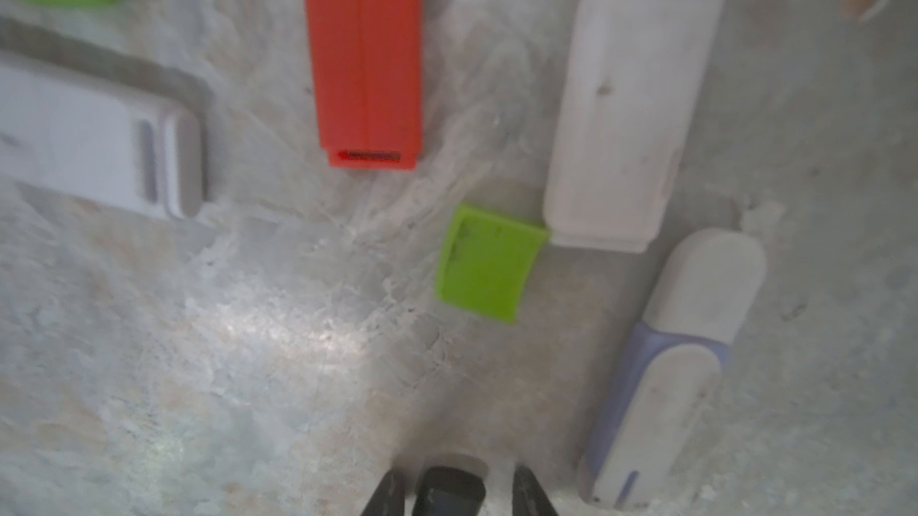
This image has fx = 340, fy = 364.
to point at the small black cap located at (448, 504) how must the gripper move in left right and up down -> 0.3 centimeters left; 0.0 centimeters down.
